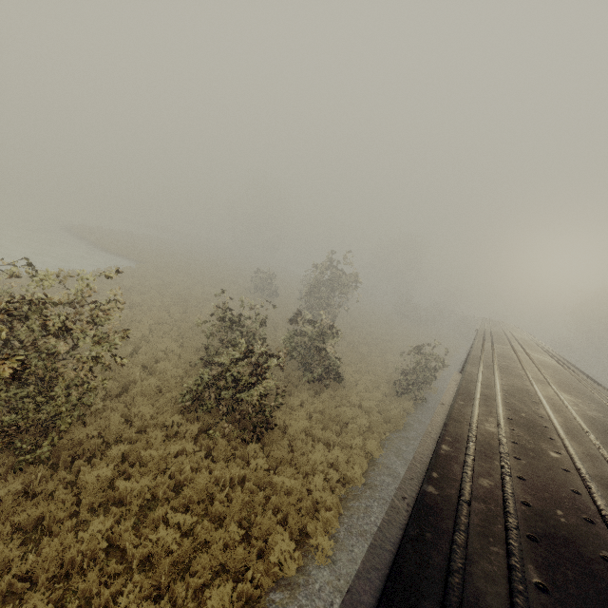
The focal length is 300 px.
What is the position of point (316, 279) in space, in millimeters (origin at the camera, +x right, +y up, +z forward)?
(939, 1773, 22250)

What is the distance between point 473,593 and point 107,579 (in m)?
7.04

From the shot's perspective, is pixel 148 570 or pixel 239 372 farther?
pixel 239 372

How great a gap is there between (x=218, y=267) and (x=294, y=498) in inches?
1324

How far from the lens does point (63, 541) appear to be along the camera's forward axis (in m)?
5.58

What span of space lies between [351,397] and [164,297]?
14134 millimetres

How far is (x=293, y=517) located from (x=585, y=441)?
659 cm

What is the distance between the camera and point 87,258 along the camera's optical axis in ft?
86.3

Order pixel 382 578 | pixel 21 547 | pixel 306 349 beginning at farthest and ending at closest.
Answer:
1. pixel 306 349
2. pixel 21 547
3. pixel 382 578

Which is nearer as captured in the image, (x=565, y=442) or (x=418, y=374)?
(x=565, y=442)

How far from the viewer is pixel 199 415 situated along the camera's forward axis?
9844 mm

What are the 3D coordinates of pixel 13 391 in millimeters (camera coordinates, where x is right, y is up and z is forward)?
(-5874, -1778, 6152)

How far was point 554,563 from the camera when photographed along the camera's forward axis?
1.50 metres

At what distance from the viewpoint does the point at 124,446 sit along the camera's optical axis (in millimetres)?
7918

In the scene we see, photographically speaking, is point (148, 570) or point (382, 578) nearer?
point (382, 578)

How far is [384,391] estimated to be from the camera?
16.9 meters

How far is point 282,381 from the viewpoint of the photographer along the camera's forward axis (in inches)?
576

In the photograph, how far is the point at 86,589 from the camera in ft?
16.9

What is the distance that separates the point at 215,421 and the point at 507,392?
850 cm

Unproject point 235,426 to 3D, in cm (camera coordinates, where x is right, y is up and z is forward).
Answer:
(-236, -418, 1041)

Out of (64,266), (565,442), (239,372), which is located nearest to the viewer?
(565,442)

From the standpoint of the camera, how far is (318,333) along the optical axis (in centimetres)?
1500
